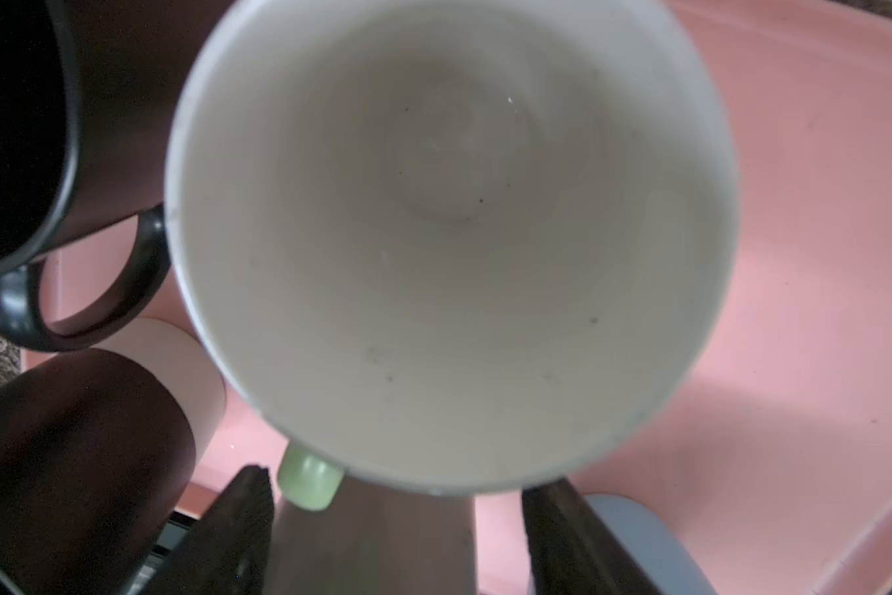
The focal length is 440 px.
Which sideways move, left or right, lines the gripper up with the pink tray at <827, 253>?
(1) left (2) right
2
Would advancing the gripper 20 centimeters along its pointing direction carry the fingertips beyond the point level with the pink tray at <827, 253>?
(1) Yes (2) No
1
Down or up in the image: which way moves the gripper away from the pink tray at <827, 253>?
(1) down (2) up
1
